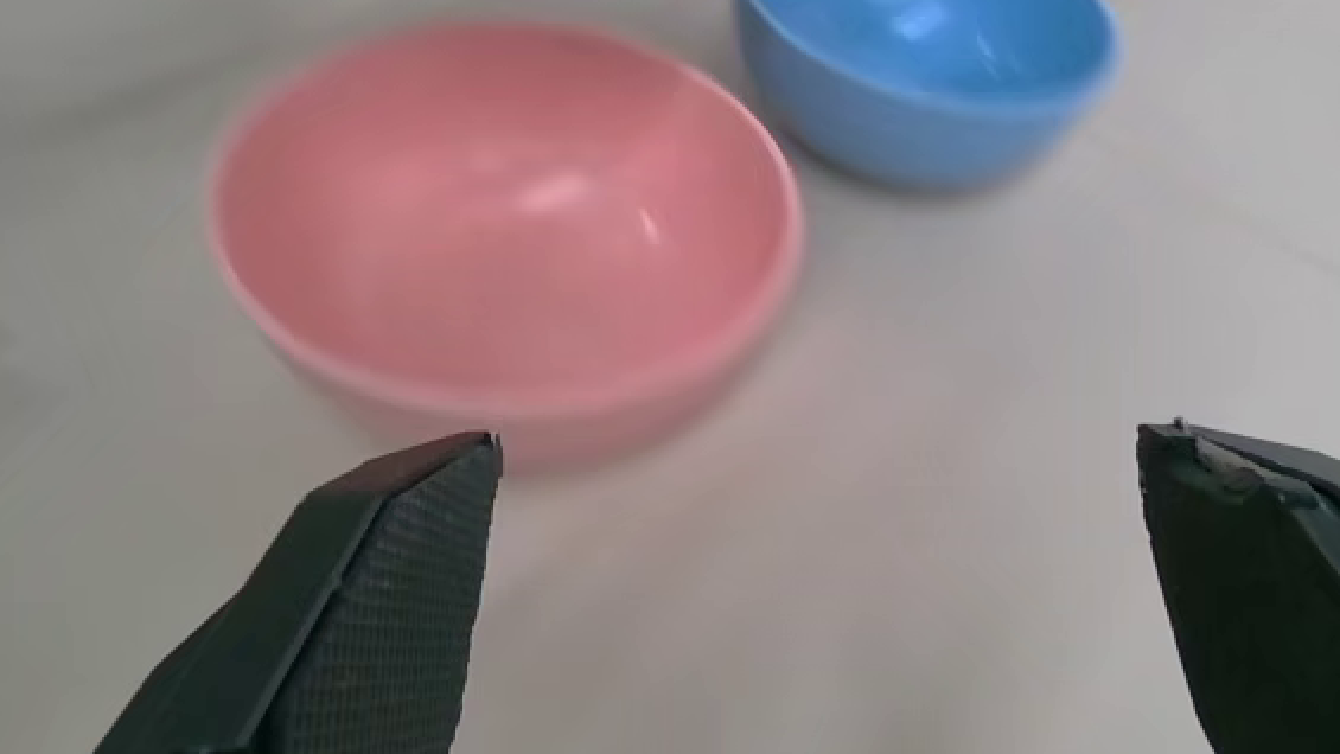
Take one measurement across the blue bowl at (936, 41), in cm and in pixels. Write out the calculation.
Physical span ≈ 12.5 cm
Edge pixels: (741, 41), (1115, 41)
Span in pixels = 1115 - 741 = 374 px
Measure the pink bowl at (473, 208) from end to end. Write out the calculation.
Physical span ≈ 13.0 cm
Edge pixels: (265, 104), (753, 348)
Span in pixels = sqrt((753 - 265)^2 + (348 - 104)^2) = 546 px
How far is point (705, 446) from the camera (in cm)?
24.3
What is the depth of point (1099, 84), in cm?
29.1
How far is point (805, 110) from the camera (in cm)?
29.1
